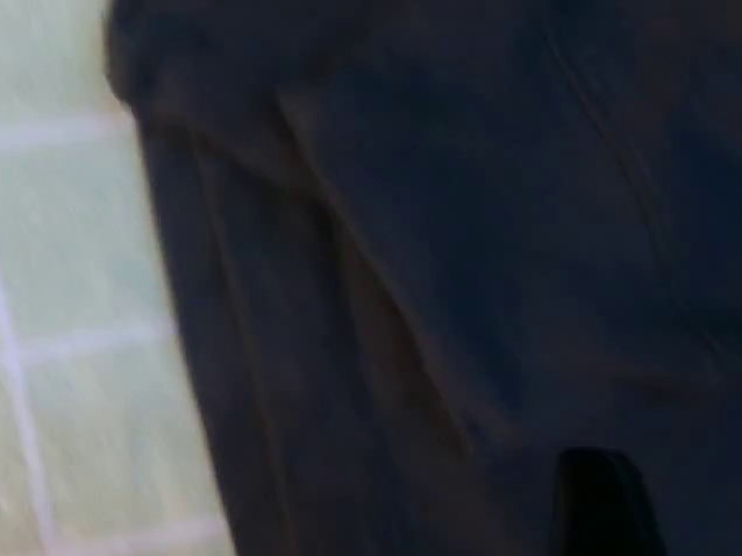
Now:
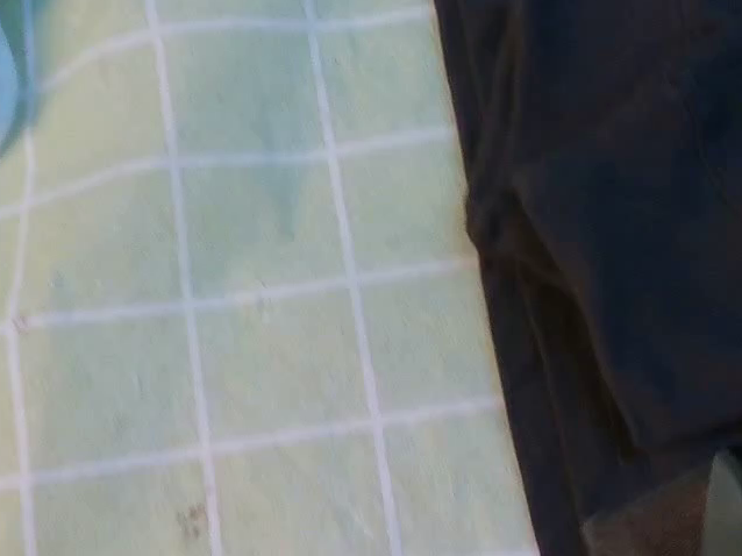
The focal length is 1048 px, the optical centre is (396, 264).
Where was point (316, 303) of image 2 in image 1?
out of view
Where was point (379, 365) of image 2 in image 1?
[12, 274]
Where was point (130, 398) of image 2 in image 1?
out of view
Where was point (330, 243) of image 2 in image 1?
out of view
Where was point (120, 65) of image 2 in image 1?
out of view
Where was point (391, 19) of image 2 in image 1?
out of view
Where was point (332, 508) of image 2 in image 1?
out of view
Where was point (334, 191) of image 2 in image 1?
out of view
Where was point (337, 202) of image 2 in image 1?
out of view
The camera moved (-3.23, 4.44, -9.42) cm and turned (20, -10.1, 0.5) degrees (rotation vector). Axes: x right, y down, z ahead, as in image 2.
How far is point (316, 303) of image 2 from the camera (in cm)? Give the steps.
Match in image 1: out of view, so can't triangulate
Depth ≈ 29.6 cm
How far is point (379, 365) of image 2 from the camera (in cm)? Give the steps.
Match in image 1: (12, 274)
Lens distortion: small
Without the rotation = (12, 274) rotated by (-20, 10.1, -0.5) degrees = (196, 650)
Shift in y = 650 - 365 = 285 px
Pixels from centre = 650 - 264 = 386 px
Depth = (focal length * move down - pixels from centre * move ahead) / shift = (1048 * 4.44 - 386 * (-9.42)) / 285 = (4653.12 - (-3636.12)) / 285 = 8289.24 / 285 = 29.1 cm
